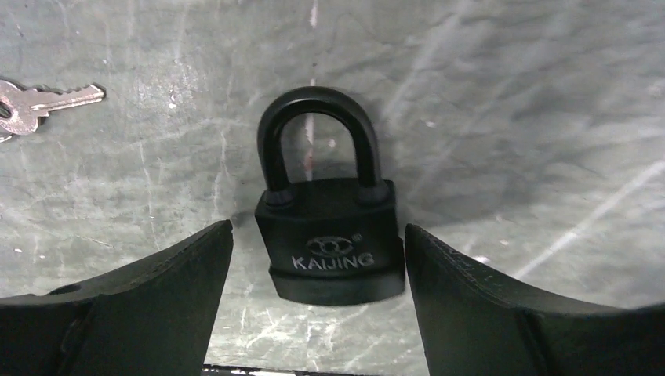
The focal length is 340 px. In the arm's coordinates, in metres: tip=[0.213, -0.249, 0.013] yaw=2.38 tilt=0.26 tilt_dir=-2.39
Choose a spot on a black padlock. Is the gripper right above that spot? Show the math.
Black padlock: at (329, 227)
Spot straight below the gripper: (317, 229)
Error right in the image ≈ 0.005 m
Error up in the image ≈ 0.020 m
Image right, in the arm's axes = (cos(yaw), sin(yaw)) = (cos(2.38), sin(2.38)) = (-0.724, 0.690)
Image up, in the arm's axes = (-sin(yaw), cos(yaw)) = (-0.690, -0.724)
Move = error right * image right + error up * image up = 0.005 * (-0.724, 0.690) + 0.020 * (-0.690, -0.724) = (-0.017, -0.011) m
Target = tip + move = (0.213, -0.249) + (-0.017, -0.011) = (0.196, -0.260) m
Distance to move = sqrt((-0.017)^2 + (-0.011)^2) = 0.02025 m
Lined up (within 0.02 m)? 0.02025 >= 0.02, so no
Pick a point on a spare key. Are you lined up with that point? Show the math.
Spare key: at (42, 106)
Spot straight below the gripper: (317, 229)
Error right in the image ≈ -0.098 m
Error up in the image ≈ 0.055 m
Image right, in the arm's axes = (cos(yaw), sin(yaw)) = (cos(2.38), sin(2.38)) = (-0.724, 0.690)
Image up, in the arm's axes = (-sin(yaw), cos(yaw)) = (-0.690, -0.724)
Move = error right * image right + error up * image up = -0.098 * (-0.724, 0.690) + 0.055 * (-0.690, -0.724) = (0.033, -0.107) m
Target = tip + move = (0.213, -0.249) + (0.033, -0.107) = (0.246, -0.356) m
Distance to move = sqrt(0.033^2 + (-0.107)^2) = 0.112 m
Lined up (within 0.02 m)? 0.112 >= 0.02, so no
